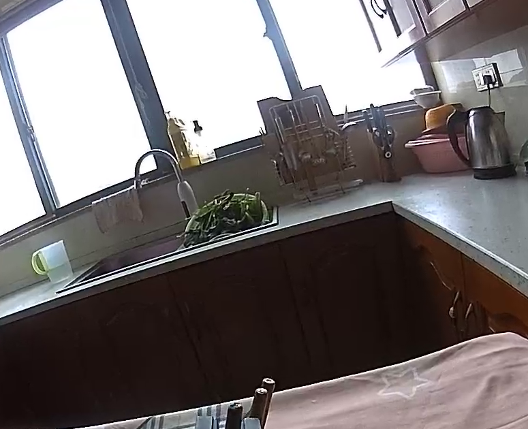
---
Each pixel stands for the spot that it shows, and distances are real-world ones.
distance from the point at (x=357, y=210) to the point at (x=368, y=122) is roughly 0.5 m
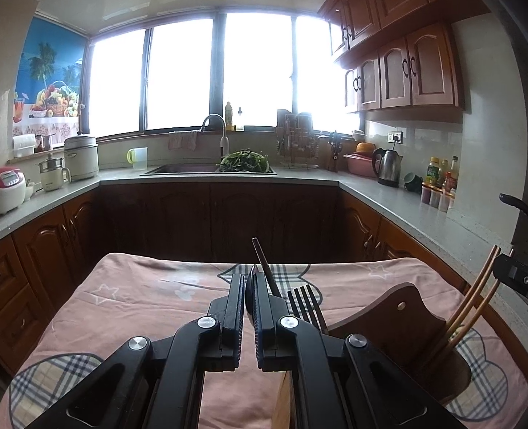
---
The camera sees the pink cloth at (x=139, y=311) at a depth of 0.3 m.
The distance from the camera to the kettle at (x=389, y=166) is 1.2 m.
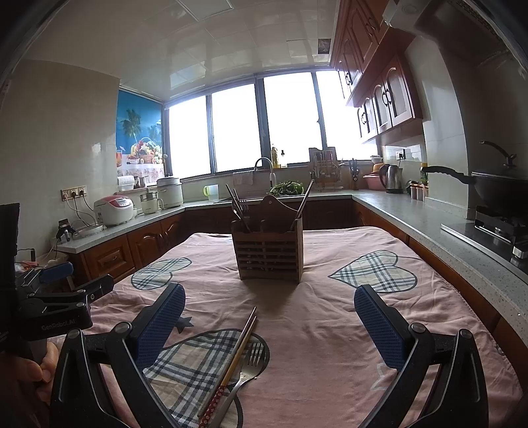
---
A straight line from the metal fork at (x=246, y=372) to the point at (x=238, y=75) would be 2.7 m long.
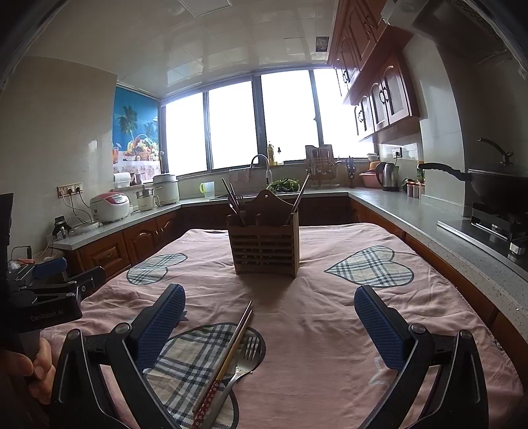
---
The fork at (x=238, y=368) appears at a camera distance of 0.2 m.
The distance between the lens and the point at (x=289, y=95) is 2.0 m.
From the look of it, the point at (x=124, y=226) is 1.1 m from the camera.
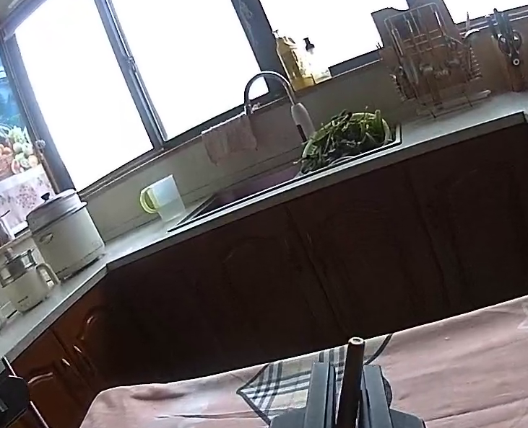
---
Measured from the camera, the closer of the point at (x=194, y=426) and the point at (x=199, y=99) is the point at (x=194, y=426).
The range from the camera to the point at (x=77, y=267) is 1.6 m.
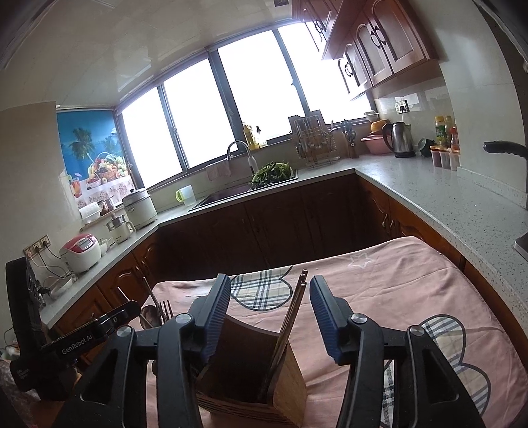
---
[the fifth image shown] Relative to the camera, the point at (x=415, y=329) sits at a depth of 0.4 m.
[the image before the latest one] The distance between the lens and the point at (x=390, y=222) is 1.2 m.
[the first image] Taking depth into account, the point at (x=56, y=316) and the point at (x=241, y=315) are 0.6 m apart.
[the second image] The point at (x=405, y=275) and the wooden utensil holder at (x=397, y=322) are 0.4 m apart.
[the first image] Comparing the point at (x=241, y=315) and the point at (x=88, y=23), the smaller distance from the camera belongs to the point at (x=241, y=315).
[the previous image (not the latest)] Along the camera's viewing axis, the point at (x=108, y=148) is 2.3 m out.
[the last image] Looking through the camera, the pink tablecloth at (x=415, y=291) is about 0.3 m away.
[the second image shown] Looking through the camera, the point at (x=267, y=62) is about 1.6 m away.
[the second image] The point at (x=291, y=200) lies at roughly 1.2 m from the camera.
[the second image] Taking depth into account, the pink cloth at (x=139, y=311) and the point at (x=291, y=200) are 1.0 m apart.
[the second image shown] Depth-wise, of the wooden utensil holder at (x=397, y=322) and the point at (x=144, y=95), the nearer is the wooden utensil holder at (x=397, y=322).
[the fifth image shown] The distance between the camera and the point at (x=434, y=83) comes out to 1.4 m.
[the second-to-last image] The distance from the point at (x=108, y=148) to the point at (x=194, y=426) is 2.1 m.
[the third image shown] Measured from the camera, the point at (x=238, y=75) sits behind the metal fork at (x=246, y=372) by 1.8 m.
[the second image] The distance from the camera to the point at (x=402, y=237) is 0.7 m.
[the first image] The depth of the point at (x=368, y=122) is 1.6 m.
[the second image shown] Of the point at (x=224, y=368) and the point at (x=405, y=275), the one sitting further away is the point at (x=405, y=275).
